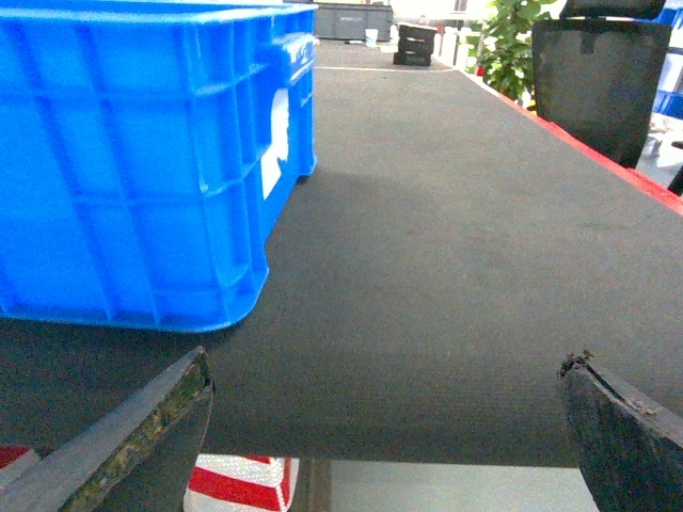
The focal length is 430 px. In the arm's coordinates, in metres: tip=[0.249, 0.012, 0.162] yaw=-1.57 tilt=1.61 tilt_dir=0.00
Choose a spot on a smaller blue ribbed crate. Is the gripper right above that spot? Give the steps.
Smaller blue ribbed crate: at (157, 117)
Going straight down, the gripper lands: below the picture
Offset right in the picture ≈ -0.098 m
Offset up in the picture ≈ 0.122 m
Picture right, in the arm's axes = (cos(yaw), sin(yaw)) = (cos(-1.57), sin(-1.57)) = (0.001, -1.000)
Picture up, in the arm's axes = (-sin(yaw), cos(yaw)) = (1.000, 0.001)
Move = offset right × picture right + offset up × picture up = -0.098 × (0.001, -1.000) + 0.122 × (1.000, 0.001) = (0.122, 0.098) m
Target = tip + move = (0.249, 0.012) + (0.122, 0.098) = (0.371, 0.110) m
Distance to move = √(0.122² + 0.098²) = 0.156 m
Lined up (within 0.02 m)? 0.156 ≥ 0.02, so no
